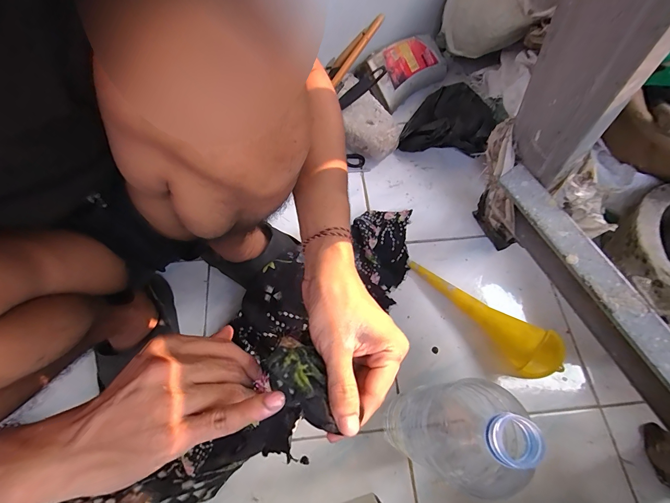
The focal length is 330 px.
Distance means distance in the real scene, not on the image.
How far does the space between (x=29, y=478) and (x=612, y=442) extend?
2.167ft

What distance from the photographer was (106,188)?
1.115 ft

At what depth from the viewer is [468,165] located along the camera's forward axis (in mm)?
692

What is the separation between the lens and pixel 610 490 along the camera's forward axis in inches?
18.04

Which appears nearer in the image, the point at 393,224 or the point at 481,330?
the point at 481,330

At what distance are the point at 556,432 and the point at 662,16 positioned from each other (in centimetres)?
52.5

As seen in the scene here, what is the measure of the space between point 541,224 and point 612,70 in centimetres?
17.3

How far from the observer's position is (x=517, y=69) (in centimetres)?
59.6

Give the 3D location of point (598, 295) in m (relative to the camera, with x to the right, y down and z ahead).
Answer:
(0.260, 0.043, 0.329)

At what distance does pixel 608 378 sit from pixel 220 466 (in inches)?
22.64

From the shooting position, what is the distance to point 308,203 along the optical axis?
1.012 feet

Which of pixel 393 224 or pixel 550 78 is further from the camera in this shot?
pixel 393 224

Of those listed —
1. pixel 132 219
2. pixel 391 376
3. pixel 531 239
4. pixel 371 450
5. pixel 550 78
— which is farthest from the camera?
pixel 371 450

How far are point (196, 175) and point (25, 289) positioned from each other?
0.486 feet

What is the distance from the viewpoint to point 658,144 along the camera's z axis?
1.365ft

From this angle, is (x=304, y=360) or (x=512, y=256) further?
(x=512, y=256)

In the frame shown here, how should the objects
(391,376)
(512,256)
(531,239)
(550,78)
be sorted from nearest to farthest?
(391,376) < (550,78) < (531,239) < (512,256)

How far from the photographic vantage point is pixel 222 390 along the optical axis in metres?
0.223

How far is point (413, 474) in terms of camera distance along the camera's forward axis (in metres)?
0.466

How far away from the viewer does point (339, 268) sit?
0.261 meters

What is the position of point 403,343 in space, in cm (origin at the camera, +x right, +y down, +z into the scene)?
(5.3, 7.1, 25.6)

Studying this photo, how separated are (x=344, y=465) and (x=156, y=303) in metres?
0.358

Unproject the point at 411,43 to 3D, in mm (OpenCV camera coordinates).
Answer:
(167, -454, 728)
